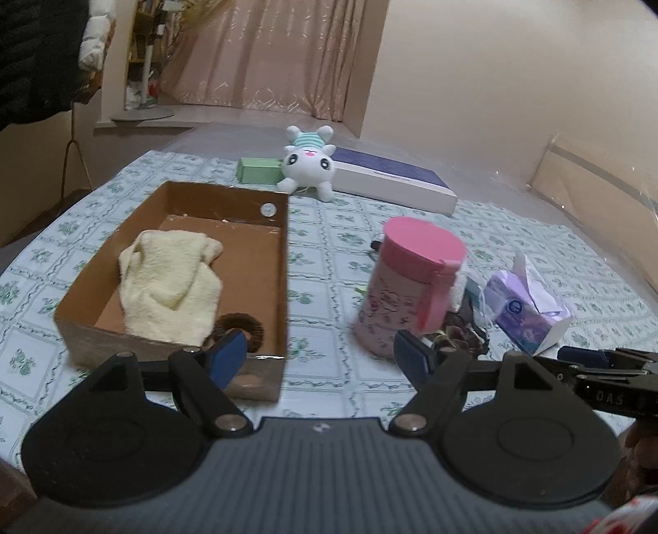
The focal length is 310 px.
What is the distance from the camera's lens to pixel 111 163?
1.42 metres

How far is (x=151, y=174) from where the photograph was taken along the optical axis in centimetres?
63.2

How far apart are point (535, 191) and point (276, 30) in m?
2.08

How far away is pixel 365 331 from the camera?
0.34 metres

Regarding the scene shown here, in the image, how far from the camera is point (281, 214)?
0.52m

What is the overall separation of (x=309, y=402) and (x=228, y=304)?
0.513 feet

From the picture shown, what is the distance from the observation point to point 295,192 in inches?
27.91

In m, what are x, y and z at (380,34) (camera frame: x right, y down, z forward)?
(0.300, -1.150, 1.236)

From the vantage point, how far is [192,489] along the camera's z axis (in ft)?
0.13

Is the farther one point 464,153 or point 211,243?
point 464,153

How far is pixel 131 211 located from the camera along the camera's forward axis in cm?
48.2

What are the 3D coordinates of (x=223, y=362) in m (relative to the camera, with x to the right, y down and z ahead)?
(-0.037, 0.039, 0.107)

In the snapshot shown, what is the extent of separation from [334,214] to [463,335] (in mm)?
379

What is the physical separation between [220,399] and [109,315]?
30.6 centimetres

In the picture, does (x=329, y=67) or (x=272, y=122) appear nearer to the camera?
(x=272, y=122)

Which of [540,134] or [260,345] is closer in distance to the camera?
[260,345]

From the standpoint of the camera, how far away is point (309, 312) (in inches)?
14.56
